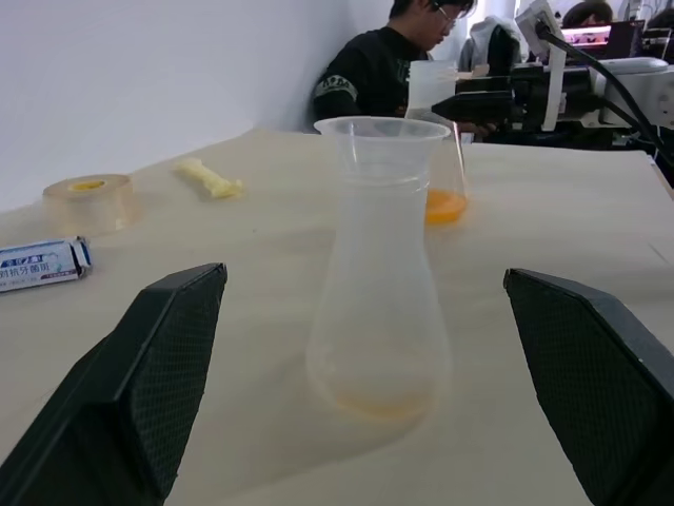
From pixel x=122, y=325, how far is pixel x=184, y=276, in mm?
19
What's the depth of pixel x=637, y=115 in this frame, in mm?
324
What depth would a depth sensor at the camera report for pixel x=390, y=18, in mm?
1249
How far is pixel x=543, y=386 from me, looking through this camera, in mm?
84
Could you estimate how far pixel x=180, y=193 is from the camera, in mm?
579
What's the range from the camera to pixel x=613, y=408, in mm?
65
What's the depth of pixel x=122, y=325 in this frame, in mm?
67
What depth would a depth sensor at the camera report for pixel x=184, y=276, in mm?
83
